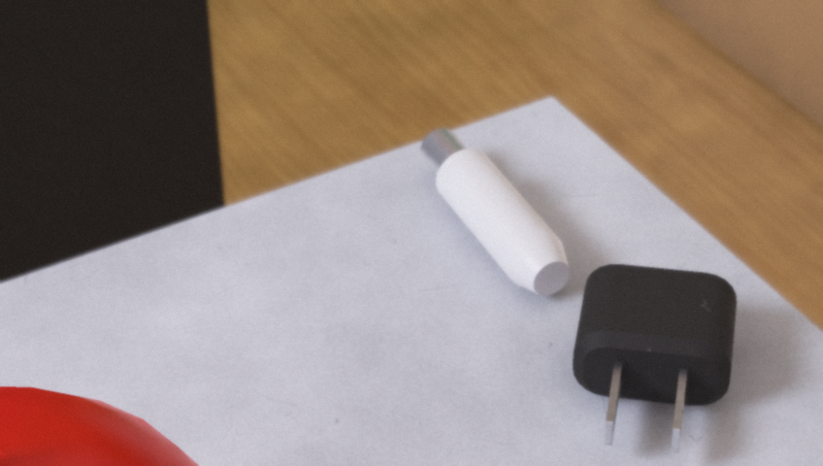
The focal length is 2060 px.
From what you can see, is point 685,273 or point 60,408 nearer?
point 60,408

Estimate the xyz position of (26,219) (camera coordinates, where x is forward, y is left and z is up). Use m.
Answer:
(0.738, 0.138, 0.005)

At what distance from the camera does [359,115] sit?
69.21 inches

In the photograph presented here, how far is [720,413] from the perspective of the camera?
0.408 meters

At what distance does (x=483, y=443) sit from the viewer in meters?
0.402

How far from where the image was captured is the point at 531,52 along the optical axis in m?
1.833

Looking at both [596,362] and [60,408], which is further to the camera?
[596,362]

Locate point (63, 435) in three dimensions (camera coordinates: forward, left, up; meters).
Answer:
(0.299, 0.051, -0.029)

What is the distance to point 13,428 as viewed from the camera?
299mm

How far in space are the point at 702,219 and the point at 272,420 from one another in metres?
1.253

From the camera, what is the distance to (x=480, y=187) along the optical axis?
0.448 metres

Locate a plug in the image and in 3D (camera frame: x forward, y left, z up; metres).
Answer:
(496,214), at (0.441, -0.018, 0.004)

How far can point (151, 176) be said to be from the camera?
29.76 inches

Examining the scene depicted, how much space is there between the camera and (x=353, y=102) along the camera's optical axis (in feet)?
5.819

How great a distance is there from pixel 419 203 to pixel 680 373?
0.293ft

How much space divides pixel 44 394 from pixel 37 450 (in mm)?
18

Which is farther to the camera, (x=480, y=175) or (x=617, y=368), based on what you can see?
(x=480, y=175)

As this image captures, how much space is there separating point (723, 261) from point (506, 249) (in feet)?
0.162
